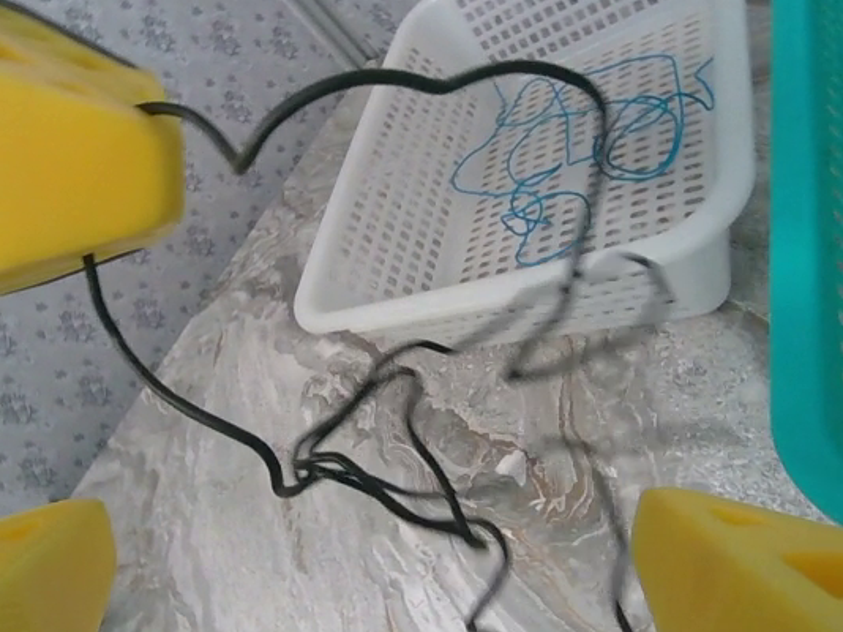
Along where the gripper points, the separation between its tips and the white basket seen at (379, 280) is 12.8 inches.
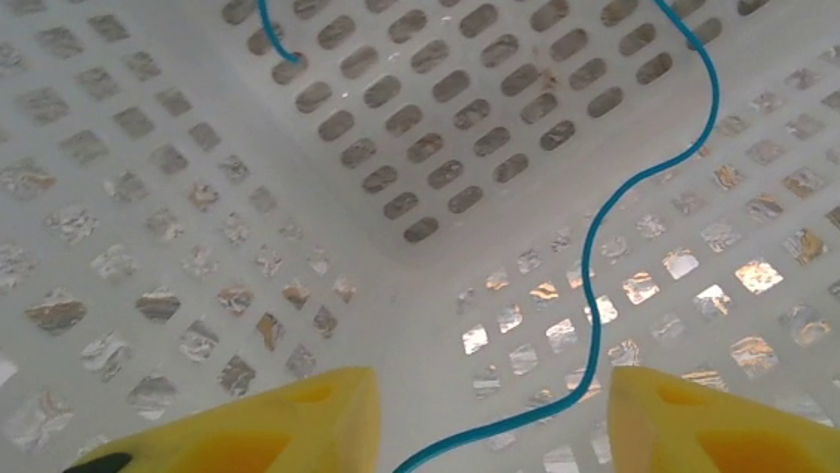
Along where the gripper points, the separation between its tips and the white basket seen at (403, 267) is 3.0 inches.
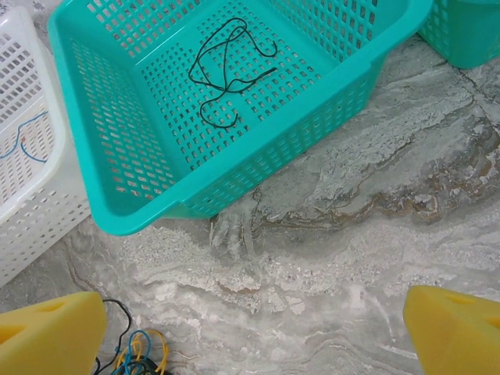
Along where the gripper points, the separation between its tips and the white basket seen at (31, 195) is 6.5 inches.
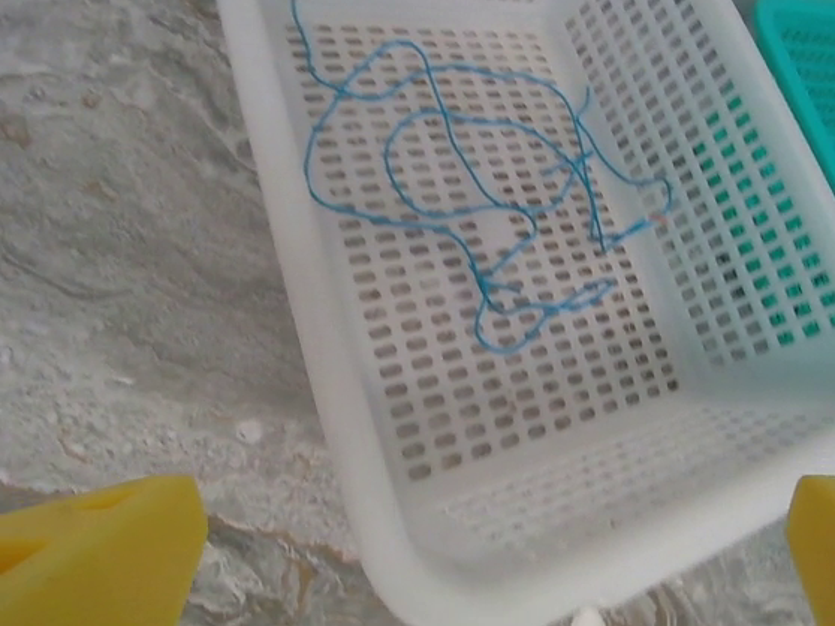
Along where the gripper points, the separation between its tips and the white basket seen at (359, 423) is 2.4 inches.
